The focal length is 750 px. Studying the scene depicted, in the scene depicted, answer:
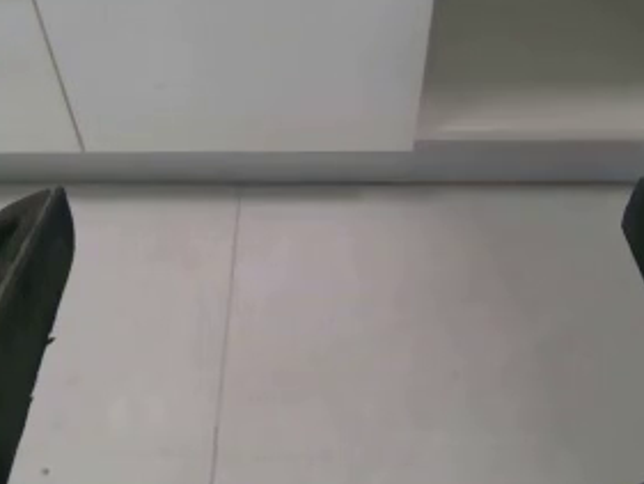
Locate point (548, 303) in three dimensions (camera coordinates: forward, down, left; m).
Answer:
(0.841, 0.070, -0.253)

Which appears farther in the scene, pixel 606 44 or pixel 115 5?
pixel 606 44

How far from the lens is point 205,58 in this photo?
74.0 centimetres

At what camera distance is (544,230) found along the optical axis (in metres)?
0.91

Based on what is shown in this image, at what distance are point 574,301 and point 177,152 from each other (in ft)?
1.56

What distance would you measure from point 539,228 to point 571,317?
0.13 m

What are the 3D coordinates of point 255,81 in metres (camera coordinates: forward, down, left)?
(0.764, -0.163, 0.068)

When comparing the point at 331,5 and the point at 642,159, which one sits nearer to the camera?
the point at 331,5

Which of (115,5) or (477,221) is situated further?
(477,221)

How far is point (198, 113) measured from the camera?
798 millimetres

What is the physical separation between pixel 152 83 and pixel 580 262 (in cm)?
52.4

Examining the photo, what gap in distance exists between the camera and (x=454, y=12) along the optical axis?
0.96 m

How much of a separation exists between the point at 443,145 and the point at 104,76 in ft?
1.30

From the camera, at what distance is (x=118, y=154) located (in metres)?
0.89

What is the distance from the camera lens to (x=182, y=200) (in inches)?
36.57

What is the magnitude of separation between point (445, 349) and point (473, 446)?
0.11 m

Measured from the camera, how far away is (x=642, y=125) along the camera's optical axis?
0.85 metres

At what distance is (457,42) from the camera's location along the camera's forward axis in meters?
0.93

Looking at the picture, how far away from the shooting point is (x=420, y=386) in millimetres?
773

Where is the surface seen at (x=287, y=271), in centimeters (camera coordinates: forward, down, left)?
(86.3, 3.5, 4.0)

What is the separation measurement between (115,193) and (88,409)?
29.6 cm
